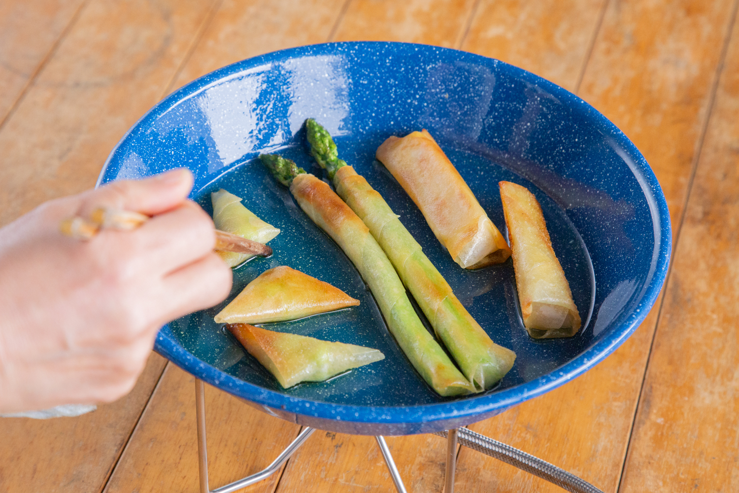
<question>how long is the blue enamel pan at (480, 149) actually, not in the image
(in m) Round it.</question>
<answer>My estimate is 0.29 m.</answer>
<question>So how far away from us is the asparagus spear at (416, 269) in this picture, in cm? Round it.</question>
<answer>Its depth is about 49 cm.</answer>
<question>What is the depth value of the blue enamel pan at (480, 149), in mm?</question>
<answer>Estimated at 553 mm.</answer>
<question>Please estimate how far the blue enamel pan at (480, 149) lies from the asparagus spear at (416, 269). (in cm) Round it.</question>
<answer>They're about 10 cm apart.</answer>
